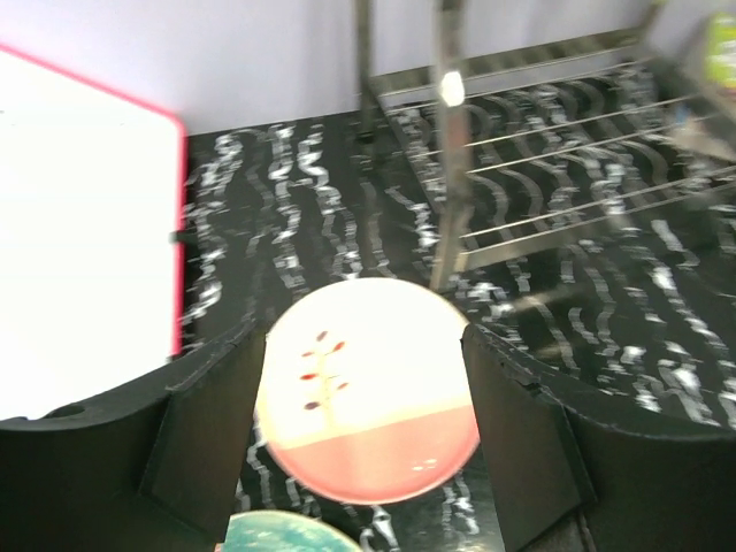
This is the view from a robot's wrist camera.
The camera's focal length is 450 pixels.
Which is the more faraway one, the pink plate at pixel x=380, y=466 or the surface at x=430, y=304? Looks like the surface at x=430, y=304.
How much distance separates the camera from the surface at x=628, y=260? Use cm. 48.1 centimeters or so.
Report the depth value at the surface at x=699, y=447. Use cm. 4.6 centimeters, roughly.
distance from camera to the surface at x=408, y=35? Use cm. Its depth is about 54.2 centimeters.
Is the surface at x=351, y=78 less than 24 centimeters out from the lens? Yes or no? No.
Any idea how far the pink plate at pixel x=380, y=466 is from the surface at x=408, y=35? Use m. It's about 0.486 meters.
